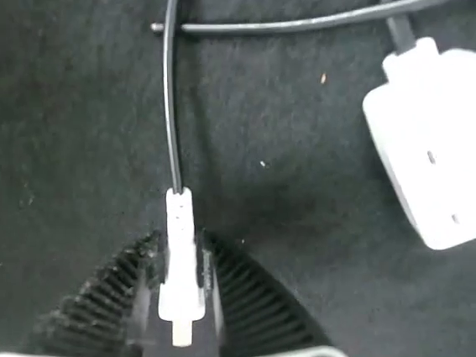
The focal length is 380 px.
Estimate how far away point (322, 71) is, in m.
0.113
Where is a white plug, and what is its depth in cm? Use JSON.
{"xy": [180, 278], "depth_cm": 12.8}
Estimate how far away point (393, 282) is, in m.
0.153
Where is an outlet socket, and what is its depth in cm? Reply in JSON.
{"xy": [421, 165], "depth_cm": 11.5}
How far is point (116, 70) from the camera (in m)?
0.116
